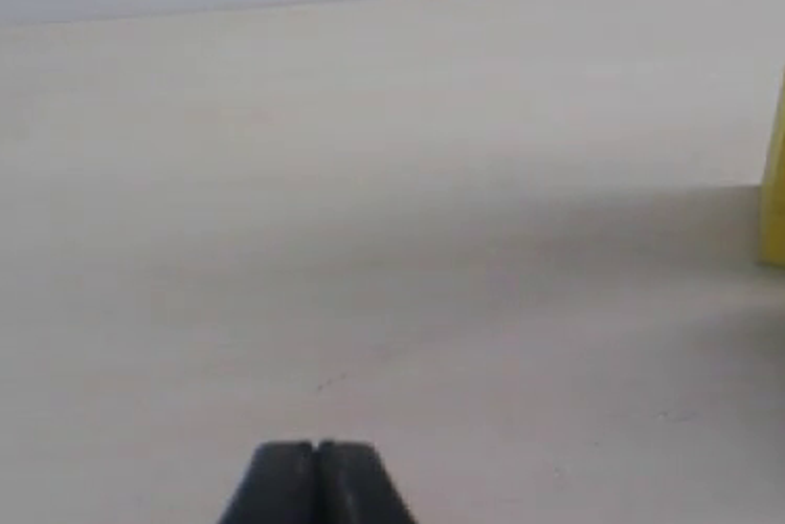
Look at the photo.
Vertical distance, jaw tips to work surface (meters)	0.167
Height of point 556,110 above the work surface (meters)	0.000
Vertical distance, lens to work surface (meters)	0.263
